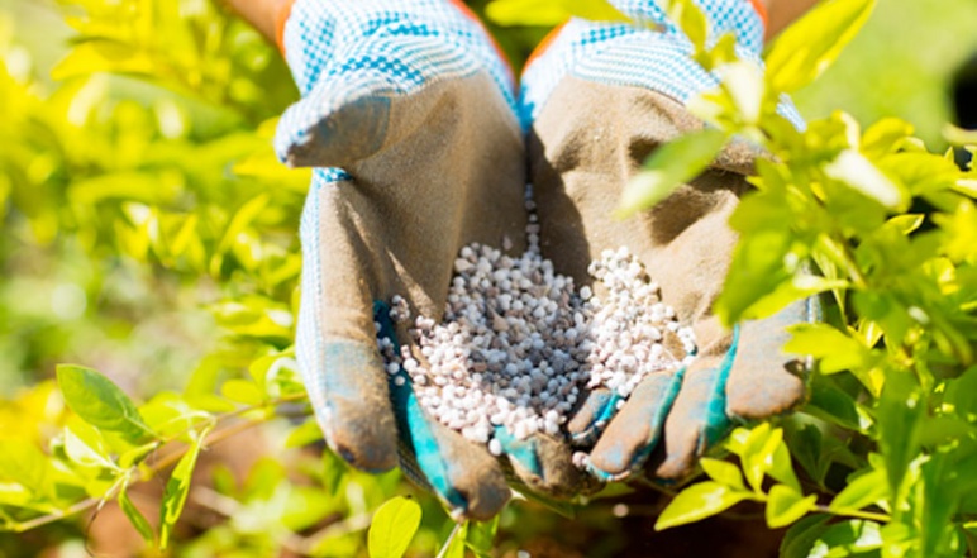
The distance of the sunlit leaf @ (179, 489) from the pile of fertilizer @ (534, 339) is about 16.5 centimeters.
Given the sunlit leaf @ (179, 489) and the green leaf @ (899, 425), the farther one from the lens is the sunlit leaf.
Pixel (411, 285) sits 62.2 centimeters from the camera.
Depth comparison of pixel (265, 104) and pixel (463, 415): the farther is pixel (265, 104).
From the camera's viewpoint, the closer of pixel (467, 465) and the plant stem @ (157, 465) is pixel (467, 465).
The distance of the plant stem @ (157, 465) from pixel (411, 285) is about 14.9 centimeters.
